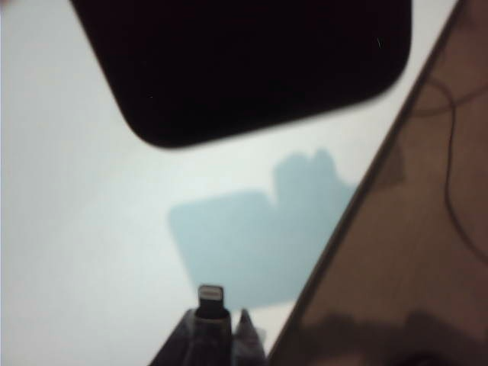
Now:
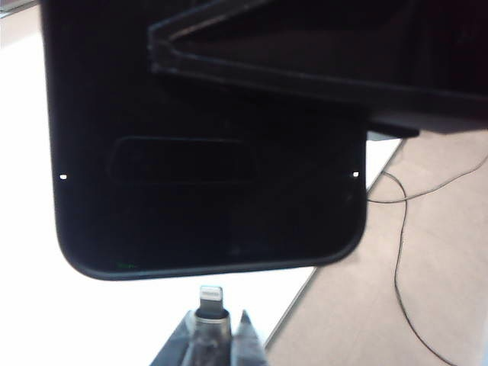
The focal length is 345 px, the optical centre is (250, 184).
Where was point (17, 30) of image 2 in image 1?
out of view
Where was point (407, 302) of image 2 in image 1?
[461, 215]
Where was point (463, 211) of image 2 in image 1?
out of view
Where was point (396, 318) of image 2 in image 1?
[449, 232]
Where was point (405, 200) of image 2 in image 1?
[452, 108]
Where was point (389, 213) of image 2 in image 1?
[435, 125]
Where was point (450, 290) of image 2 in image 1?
out of view
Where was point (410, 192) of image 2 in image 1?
[457, 97]
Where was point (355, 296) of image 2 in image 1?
[404, 217]
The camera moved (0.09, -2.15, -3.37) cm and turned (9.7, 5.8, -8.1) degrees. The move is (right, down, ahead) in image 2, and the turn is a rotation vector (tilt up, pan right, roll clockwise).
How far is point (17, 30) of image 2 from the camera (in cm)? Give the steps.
Same point in image 1: out of view, so can't triangulate
Depth ≈ 61.3 cm
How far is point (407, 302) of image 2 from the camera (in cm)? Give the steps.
Same point in image 1: (461, 215)
Lens distortion: small
With the camera's turn undone = (461, 215) rotated by (-9.7, -5.8, 8.1) degrees = (412, 299)
Shift in x = 412 − 407 = 5 px, too small to triangulate
Depth ≈ 136.7 cm
